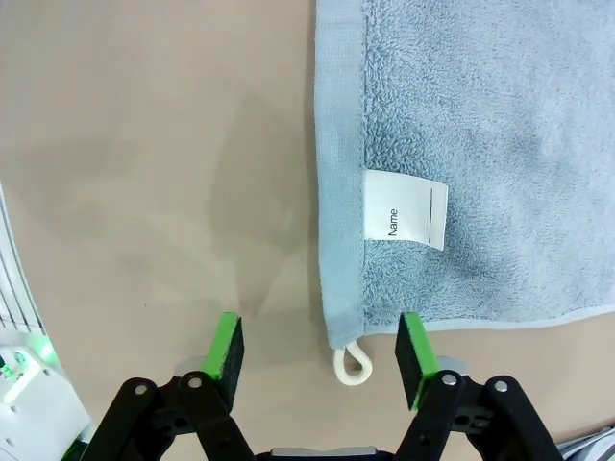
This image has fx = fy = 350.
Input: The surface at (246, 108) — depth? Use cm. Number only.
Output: 12.4
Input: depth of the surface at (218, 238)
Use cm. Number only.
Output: 14.5
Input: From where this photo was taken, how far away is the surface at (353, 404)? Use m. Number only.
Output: 0.188
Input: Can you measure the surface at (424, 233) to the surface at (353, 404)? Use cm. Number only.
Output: 11.3
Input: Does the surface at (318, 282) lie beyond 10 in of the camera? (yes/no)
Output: no
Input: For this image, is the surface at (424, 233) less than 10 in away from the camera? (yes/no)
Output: yes
